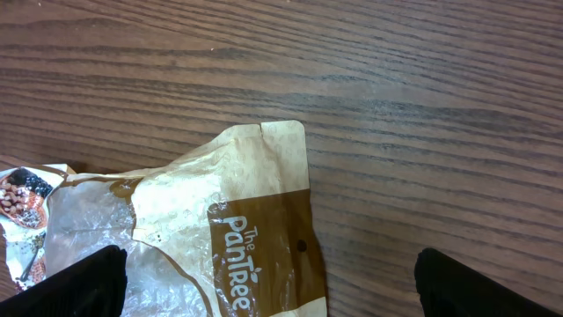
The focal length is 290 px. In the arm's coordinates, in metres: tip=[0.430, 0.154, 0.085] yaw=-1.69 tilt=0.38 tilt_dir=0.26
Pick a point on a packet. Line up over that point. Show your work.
Packet: pixel (212, 211)
Spot straight below the gripper: (299, 203)
Gap right in the picture ≈ -0.046 m
Gap up in the picture ≈ -0.001 m
Picture right, in the arm's axes = (cos(yaw), sin(yaw)) = (cos(-1.69), sin(-1.69)) = (-0.119, -0.993)
Picture up, in the arm's axes = (-sin(yaw), cos(yaw)) = (0.993, -0.119)
Move = gap right × picture right + gap up × picture up = -0.046 × (-0.119, -0.993) + (-0.001) × (0.993, -0.119) = (0.004, 0.046) m
New position = tip + move = (0.430, 0.154) + (0.004, 0.046) = (0.434, 0.200) m
Length of the move = √(0.004² + 0.046²) = 0.046 m
Lined up before moving (within 0.02 m)? 0.046 ≥ 0.02, so no
